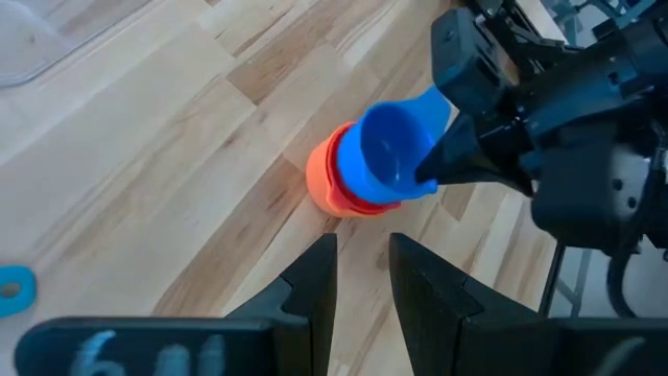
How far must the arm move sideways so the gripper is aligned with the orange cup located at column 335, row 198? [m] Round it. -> left by 0.01 meters
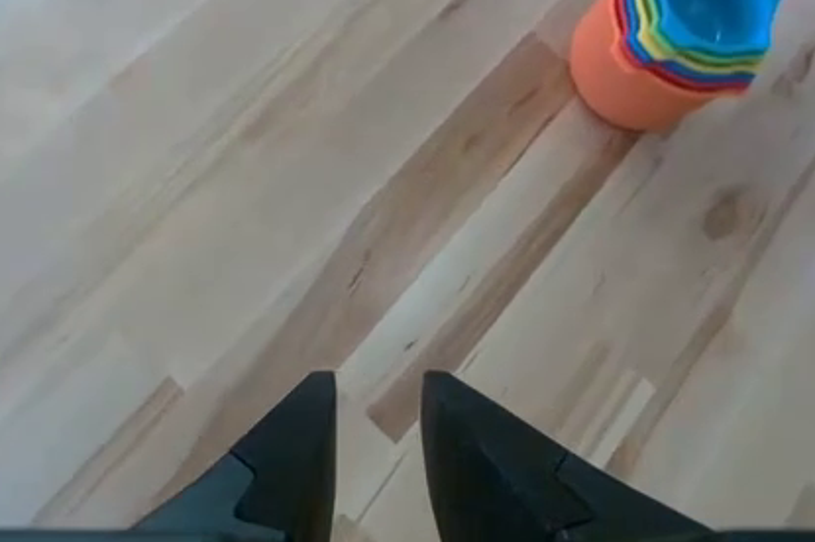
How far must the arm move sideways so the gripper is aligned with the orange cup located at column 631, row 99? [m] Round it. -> right by 0.15 meters
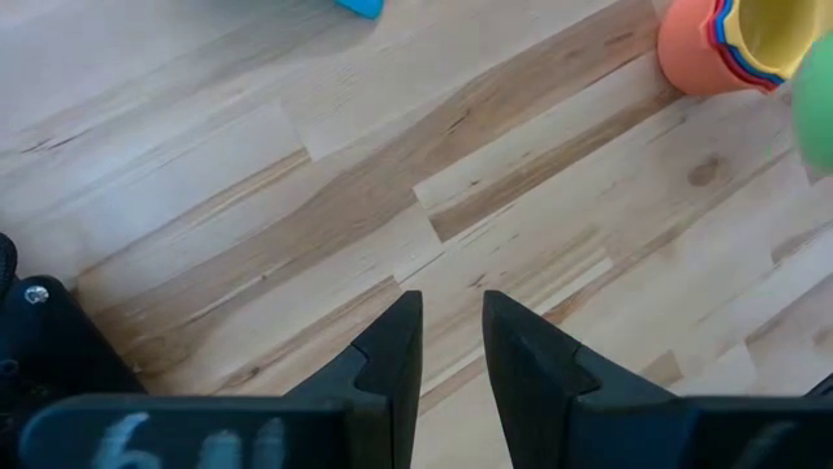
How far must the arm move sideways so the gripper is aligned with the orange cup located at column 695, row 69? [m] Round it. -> right by 0.18 meters
